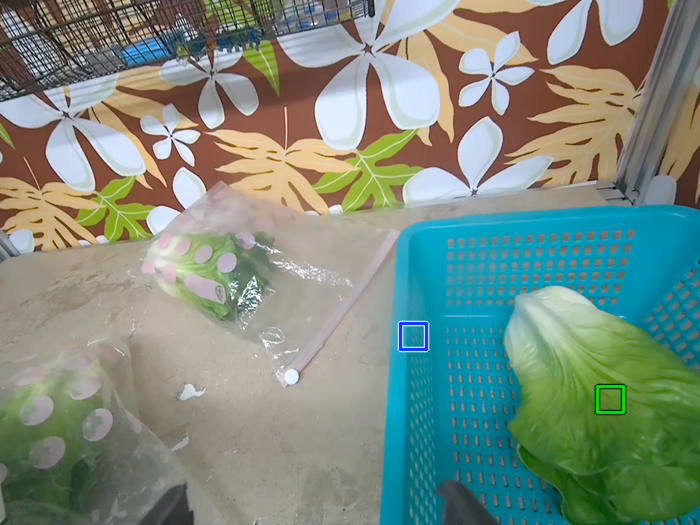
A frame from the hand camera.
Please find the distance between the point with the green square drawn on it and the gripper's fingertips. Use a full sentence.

Right now, the point with the green square drawn on it is 9.6 inches from the gripper tips.

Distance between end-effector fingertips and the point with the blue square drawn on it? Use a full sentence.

Distance from the fingertips to the point with the blue square drawn on it: 9.2 inches.

